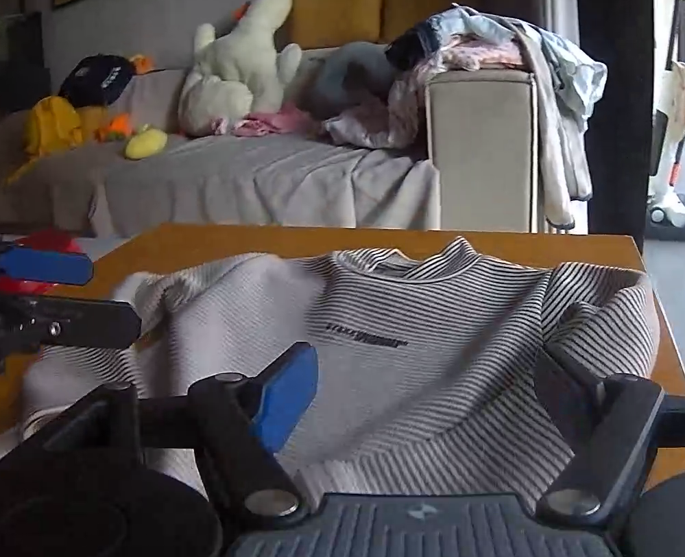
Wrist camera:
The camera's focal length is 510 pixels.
farther object (the grey sofa @ x=252, y=178 | the spot at x=77, y=151): The spot at x=77, y=151
the spot at x=328, y=215 z-depth: 1.25m
depth to the spot at x=118, y=184: 1.51m
the grey sofa @ x=252, y=178 → the spot at x=118, y=184 length: 0.53m
